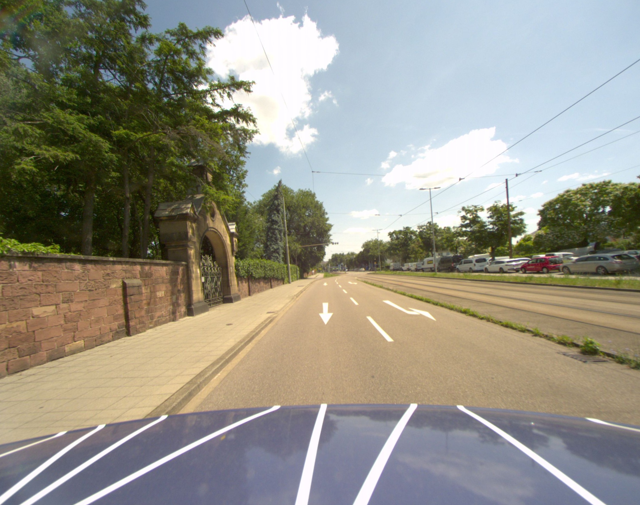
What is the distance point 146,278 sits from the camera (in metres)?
7.43

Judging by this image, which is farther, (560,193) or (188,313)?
(560,193)

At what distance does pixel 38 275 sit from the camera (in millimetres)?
4715

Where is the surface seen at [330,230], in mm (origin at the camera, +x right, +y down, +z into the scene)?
(1789, -3926, 48431)

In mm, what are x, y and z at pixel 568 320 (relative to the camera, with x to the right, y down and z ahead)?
(6330, 1743, 6550)

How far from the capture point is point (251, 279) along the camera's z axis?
17.2m

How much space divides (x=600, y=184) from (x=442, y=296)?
173 feet

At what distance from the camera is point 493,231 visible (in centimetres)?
3482

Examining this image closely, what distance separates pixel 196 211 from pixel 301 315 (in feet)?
18.8

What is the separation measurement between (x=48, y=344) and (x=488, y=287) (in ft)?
58.0

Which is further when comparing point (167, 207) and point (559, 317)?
point (167, 207)

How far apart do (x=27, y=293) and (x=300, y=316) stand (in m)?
6.75

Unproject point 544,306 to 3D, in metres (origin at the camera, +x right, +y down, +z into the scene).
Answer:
(7.38, 1.79, 8.52)

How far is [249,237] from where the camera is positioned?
16.2 metres

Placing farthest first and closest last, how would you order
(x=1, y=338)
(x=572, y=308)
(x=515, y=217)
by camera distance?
(x=515, y=217)
(x=572, y=308)
(x=1, y=338)

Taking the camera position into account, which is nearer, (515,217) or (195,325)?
(195,325)

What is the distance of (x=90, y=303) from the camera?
5613mm

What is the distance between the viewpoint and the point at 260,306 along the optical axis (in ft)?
41.1

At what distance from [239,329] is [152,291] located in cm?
275

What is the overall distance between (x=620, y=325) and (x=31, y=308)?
11.8 m

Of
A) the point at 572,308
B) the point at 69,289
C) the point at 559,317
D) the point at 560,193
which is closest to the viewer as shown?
the point at 69,289

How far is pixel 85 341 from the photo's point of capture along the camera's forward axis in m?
5.37

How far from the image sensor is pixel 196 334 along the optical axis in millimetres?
6951
